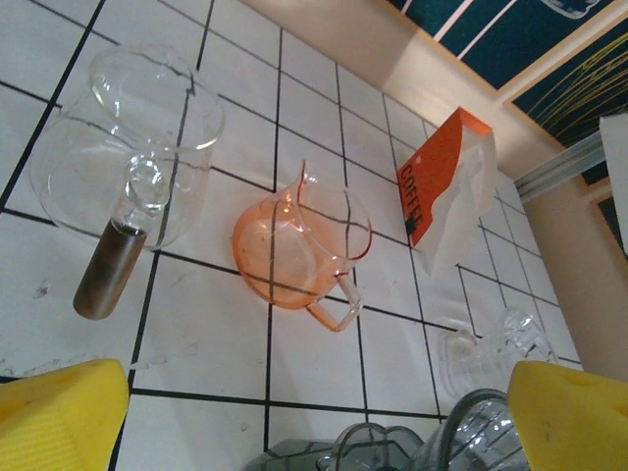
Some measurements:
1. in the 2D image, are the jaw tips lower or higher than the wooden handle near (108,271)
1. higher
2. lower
2
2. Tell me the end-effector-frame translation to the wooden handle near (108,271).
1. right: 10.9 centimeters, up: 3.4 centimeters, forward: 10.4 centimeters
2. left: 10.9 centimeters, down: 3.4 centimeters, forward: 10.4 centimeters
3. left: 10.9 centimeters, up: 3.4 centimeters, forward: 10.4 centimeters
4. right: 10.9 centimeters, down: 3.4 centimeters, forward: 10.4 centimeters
2
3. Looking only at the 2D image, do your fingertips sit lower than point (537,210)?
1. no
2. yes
2
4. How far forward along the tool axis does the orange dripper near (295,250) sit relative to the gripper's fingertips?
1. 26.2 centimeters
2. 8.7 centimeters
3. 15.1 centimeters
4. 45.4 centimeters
1
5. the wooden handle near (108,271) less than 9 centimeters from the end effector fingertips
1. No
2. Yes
1
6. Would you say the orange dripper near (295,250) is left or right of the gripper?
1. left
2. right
1
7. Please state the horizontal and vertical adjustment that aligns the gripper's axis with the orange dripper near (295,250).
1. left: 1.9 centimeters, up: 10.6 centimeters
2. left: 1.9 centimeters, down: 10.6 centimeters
2
